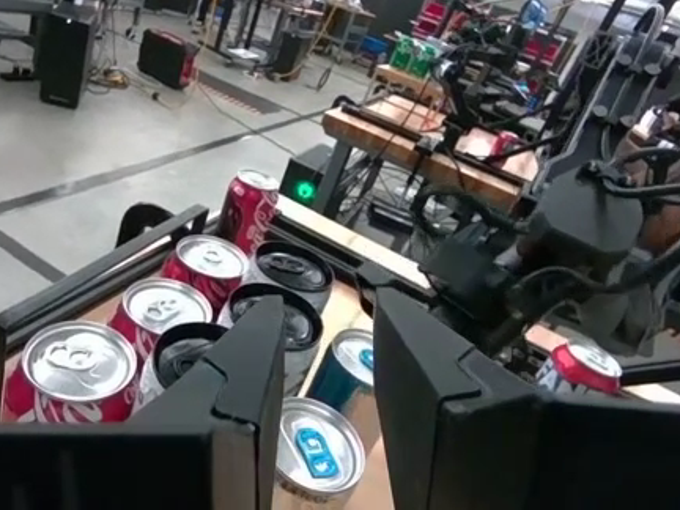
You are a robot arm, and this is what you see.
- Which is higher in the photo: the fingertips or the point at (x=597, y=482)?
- The fingertips.
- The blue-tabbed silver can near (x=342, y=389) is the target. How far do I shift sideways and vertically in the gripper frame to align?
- Right 33 millimeters and down 132 millimeters.
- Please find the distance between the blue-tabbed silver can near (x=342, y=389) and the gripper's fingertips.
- ~202 millimeters.
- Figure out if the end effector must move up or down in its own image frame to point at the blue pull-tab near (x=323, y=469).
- Down.
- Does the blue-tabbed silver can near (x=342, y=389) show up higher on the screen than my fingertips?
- No.
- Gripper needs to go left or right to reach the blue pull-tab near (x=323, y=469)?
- Right.
